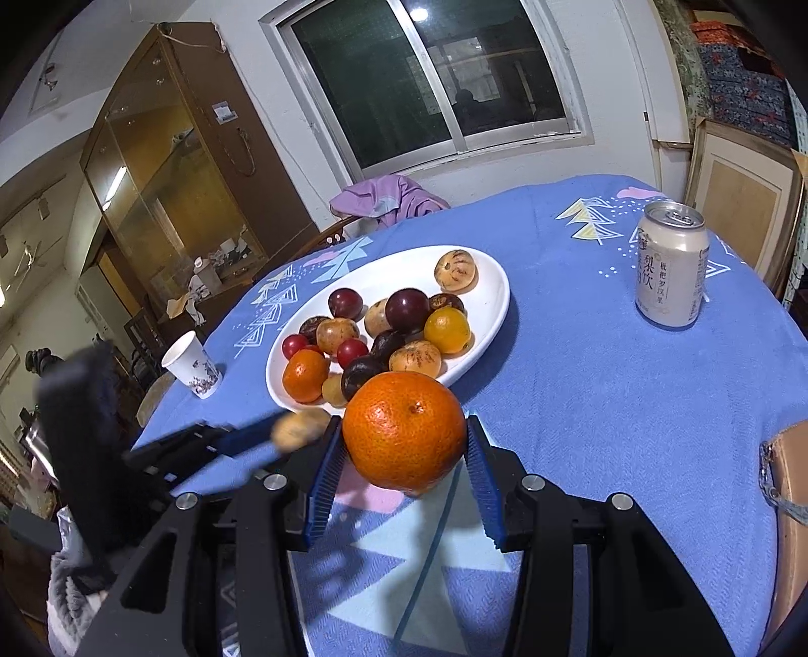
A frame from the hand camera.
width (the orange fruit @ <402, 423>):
4.4 centimetres
